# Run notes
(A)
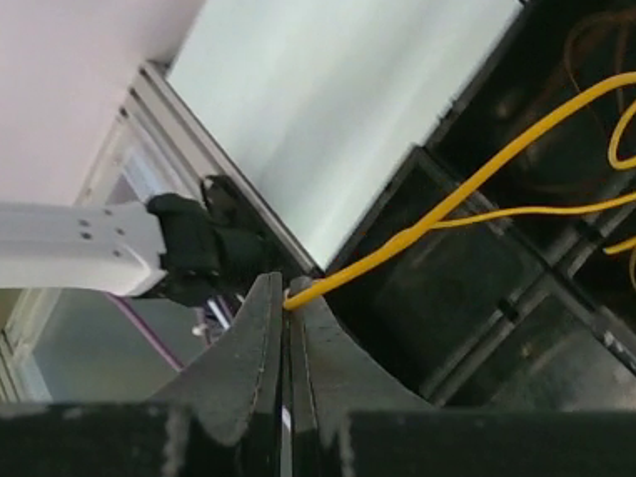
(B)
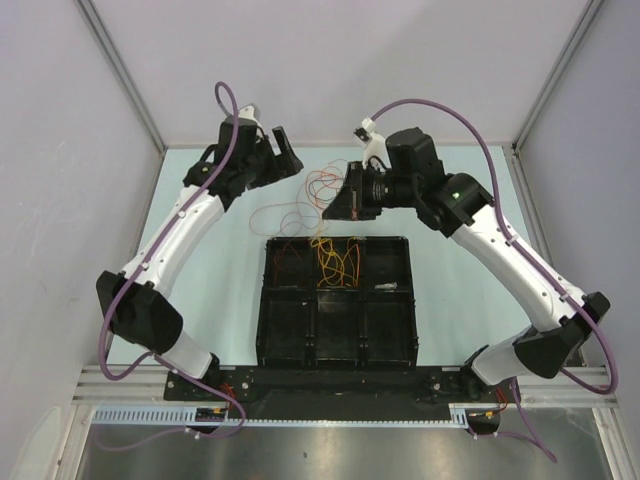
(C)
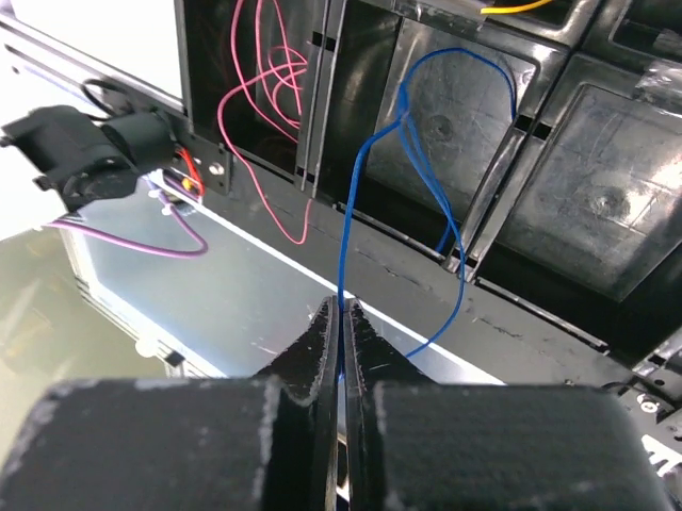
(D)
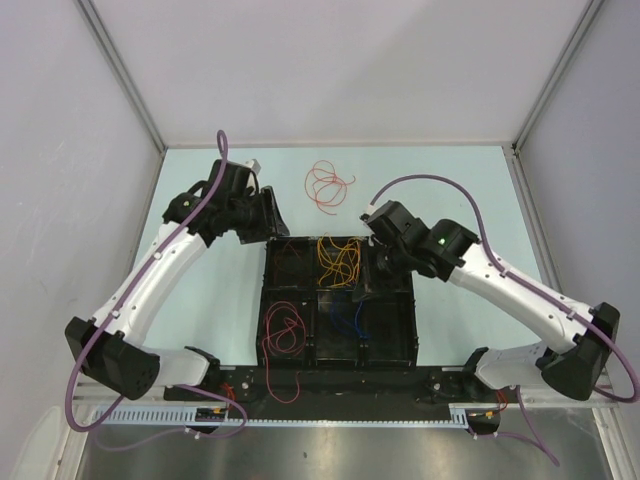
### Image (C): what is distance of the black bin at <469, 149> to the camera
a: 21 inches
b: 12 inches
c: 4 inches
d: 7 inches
b

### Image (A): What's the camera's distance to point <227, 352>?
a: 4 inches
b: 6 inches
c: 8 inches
a

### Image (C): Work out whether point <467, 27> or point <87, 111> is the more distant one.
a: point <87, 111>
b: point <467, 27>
a

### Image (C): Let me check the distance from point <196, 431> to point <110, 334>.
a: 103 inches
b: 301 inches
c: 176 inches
a

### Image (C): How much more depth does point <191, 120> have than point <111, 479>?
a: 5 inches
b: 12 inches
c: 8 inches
b

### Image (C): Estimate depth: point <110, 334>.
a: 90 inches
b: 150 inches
a

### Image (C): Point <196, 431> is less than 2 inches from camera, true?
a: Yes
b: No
a

